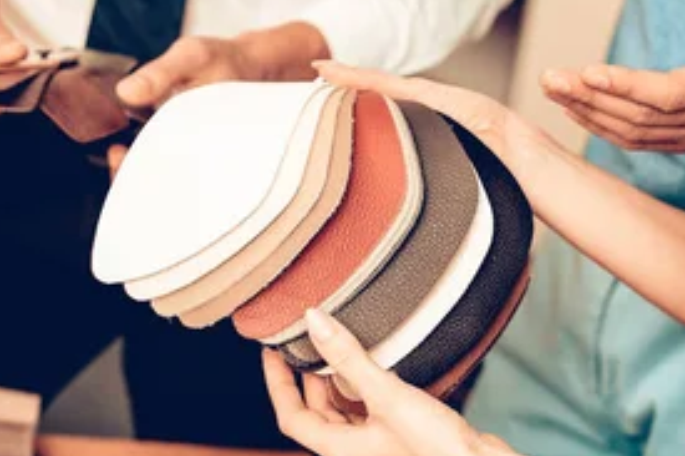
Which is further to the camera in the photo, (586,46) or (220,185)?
(586,46)

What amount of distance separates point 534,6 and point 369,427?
1.28 m

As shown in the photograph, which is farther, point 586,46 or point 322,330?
point 586,46

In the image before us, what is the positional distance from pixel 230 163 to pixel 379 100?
131 millimetres

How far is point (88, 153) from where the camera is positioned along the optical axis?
1.13 meters

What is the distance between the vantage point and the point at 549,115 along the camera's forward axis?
6.73 feet

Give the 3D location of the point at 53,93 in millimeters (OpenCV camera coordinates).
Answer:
(-228, -107, 1017)

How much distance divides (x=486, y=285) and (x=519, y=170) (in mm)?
201

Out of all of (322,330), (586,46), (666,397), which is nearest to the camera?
(322,330)

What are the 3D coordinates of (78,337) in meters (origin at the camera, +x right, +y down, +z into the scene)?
(-0.28, 0.12, 1.39)

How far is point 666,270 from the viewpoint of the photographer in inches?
39.9

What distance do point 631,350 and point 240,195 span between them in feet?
1.87

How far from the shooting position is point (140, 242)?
0.89 meters

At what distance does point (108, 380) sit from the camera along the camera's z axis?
1421 mm

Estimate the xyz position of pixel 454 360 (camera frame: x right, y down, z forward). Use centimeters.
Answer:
(8, 9, 86)

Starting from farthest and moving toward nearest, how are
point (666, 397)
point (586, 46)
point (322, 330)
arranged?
point (586, 46)
point (666, 397)
point (322, 330)

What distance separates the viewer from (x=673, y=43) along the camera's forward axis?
1231mm

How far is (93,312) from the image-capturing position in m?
1.38

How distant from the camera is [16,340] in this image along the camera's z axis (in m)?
1.39

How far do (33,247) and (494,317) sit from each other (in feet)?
2.14

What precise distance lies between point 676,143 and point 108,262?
46 cm

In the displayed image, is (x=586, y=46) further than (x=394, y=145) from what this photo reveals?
Yes

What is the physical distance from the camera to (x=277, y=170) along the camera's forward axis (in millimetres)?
837
